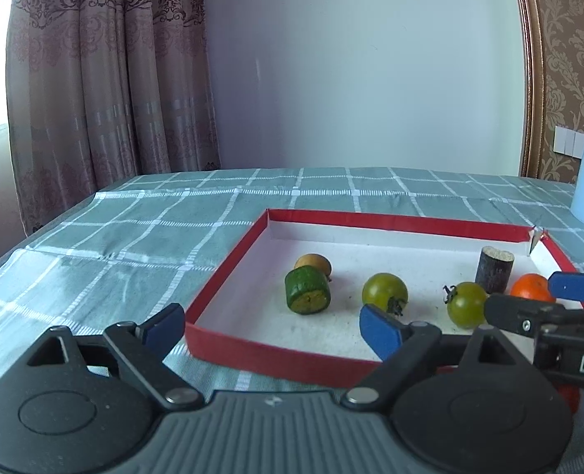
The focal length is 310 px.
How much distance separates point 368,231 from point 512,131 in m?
0.953

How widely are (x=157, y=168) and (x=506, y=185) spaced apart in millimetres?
1005

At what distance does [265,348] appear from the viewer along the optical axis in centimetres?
16.1

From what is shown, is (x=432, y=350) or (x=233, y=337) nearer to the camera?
(x=432, y=350)

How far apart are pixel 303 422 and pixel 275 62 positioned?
1.240 m

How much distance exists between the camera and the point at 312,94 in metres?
1.078

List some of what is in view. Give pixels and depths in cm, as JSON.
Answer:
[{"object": "green checked tablecloth", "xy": [117, 236], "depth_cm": 35.9}, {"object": "red-rimmed white tray", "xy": [224, 269], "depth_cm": 23.8}, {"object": "dark sugarcane stub", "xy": [494, 269], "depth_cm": 22.5}, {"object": "brown longan", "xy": [313, 262], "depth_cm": 24.6}, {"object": "orange", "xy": [531, 287], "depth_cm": 18.9}]

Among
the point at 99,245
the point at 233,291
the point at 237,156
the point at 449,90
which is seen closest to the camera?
the point at 233,291

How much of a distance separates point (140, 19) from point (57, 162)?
0.524 m

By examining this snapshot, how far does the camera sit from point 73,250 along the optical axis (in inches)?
12.95

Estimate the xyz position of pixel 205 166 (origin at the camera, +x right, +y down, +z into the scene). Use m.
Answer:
(-0.380, -0.310, 1.298)

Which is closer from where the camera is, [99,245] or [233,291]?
[233,291]

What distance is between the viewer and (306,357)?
15.6cm

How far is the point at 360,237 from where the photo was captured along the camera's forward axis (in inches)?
12.57

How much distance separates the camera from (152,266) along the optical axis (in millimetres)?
296

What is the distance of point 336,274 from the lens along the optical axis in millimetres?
275

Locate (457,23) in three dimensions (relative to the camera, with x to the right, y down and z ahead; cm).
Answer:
(58.9, -73.2, 75.9)

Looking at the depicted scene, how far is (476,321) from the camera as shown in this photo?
193 mm
